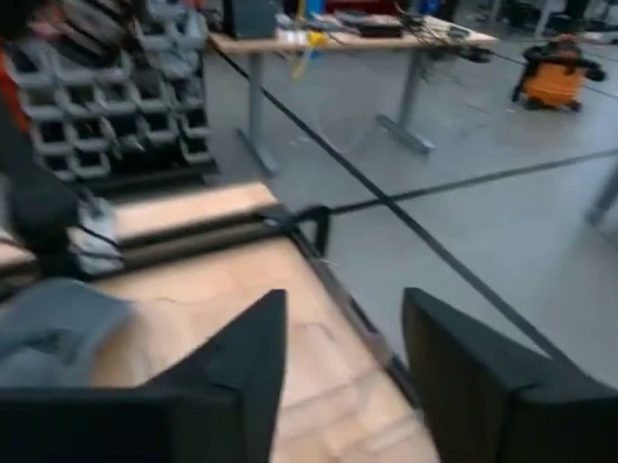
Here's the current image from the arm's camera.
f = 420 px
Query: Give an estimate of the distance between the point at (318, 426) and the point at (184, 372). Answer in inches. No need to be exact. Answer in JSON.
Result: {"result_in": 18}
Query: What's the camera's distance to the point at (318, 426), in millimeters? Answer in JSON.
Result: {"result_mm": 474}
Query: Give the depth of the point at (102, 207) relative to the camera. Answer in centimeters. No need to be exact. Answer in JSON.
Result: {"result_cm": 72}
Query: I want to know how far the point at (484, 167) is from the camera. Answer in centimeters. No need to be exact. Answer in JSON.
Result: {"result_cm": 287}
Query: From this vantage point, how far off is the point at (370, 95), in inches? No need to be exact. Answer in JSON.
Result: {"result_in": 150}
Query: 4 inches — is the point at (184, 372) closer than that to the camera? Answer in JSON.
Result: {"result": true}
